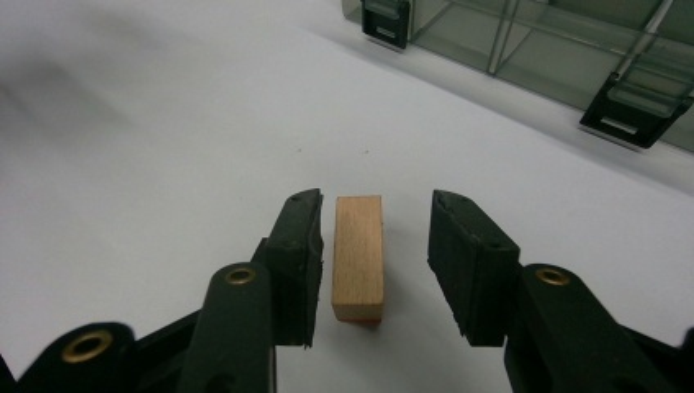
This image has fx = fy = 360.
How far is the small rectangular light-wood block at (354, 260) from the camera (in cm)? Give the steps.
Real span ≈ 1.3 cm
Opposite edges: (334, 260), (383, 260)
Span in pixels = 383 − 334 = 49 px
Depth = focal length × real span ÷ span in pixels = 360 × 1.3 ÷ 49 = 9.6 cm
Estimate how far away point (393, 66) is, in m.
0.187
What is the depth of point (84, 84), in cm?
20.3
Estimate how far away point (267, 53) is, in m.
0.202
